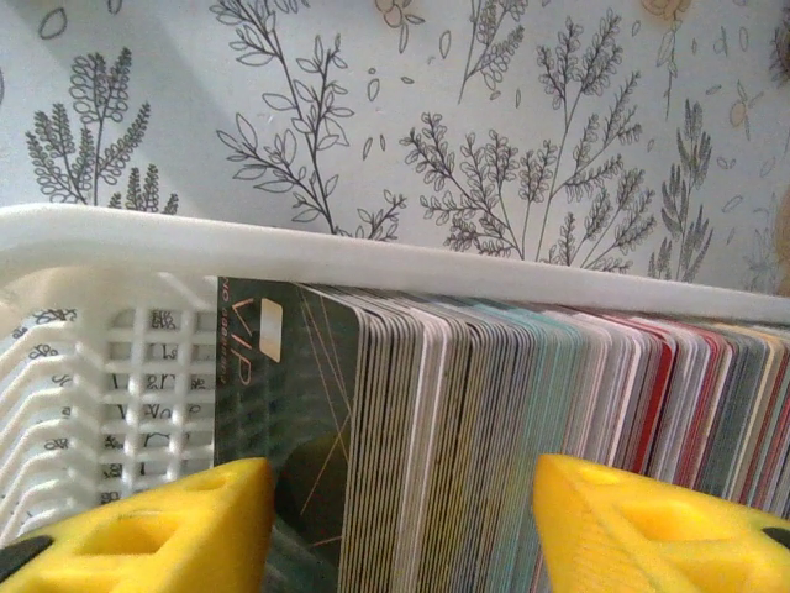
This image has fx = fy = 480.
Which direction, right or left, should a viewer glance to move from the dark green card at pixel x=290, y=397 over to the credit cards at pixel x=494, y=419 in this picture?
Right.
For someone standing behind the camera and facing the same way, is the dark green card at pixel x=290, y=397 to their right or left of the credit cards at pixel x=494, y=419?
Left.
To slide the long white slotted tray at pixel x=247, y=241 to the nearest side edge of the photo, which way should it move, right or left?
Left.
